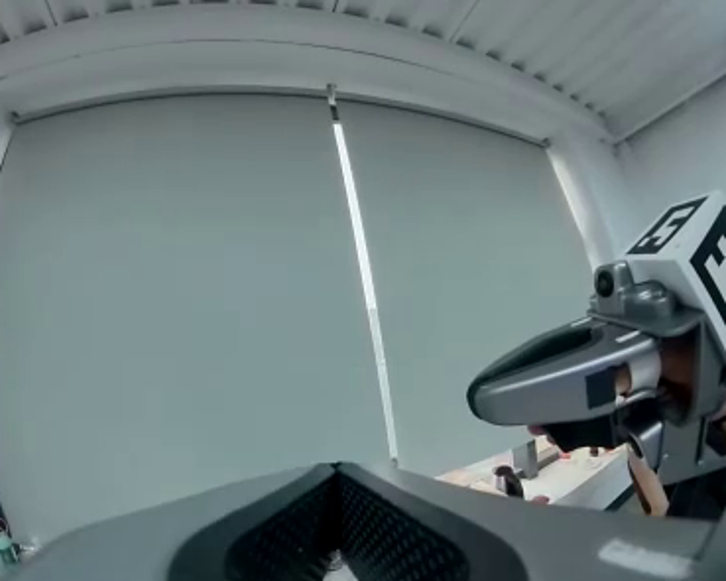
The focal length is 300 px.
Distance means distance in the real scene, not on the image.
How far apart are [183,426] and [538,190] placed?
2.417 metres

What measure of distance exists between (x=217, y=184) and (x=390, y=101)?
1.092 metres

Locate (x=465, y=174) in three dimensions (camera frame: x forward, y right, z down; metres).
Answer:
(1.658, 0.591, -0.670)

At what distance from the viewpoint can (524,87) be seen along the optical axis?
172.9 centimetres

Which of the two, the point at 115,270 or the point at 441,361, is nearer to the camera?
the point at 115,270

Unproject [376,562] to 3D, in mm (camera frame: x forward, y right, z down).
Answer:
(71, 7, 84)

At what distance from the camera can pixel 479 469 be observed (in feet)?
4.245

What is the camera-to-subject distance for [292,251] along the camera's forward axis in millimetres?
1166

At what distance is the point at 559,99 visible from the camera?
1.917 meters

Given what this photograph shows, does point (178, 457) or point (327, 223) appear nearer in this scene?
point (178, 457)

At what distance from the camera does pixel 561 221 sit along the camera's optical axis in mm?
1931

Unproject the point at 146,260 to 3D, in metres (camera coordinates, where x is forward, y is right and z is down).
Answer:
(0.962, -0.817, -0.130)

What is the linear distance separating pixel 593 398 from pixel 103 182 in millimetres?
1571

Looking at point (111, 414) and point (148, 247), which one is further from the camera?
point (148, 247)

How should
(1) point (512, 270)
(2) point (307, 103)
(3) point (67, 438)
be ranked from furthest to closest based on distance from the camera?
(1) point (512, 270) > (2) point (307, 103) > (3) point (67, 438)

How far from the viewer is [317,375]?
1070 millimetres

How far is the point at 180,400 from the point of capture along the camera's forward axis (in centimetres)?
87.9

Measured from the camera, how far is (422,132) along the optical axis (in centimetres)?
163.0

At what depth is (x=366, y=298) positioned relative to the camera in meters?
1.230

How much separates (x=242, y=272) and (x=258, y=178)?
0.436 metres

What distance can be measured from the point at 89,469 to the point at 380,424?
1136mm

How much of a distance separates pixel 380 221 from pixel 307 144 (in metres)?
0.500

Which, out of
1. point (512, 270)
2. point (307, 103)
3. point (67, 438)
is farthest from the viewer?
point (512, 270)
